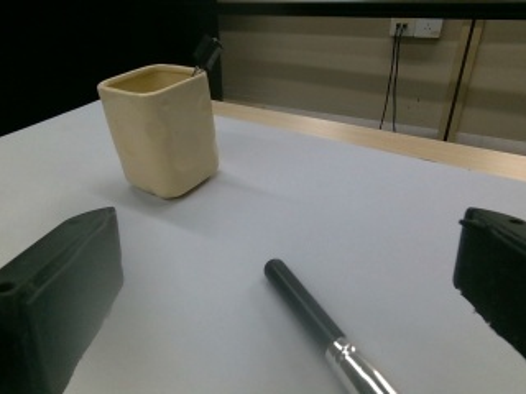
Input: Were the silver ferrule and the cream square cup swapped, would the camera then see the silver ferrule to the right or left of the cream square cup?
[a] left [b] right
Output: a
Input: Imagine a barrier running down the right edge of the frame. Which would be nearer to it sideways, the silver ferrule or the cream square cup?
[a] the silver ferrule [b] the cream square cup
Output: a
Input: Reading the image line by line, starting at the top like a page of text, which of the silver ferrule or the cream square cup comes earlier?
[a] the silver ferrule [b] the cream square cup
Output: b
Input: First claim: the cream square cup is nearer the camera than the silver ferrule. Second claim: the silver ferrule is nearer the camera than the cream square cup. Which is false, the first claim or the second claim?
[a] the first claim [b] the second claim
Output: a
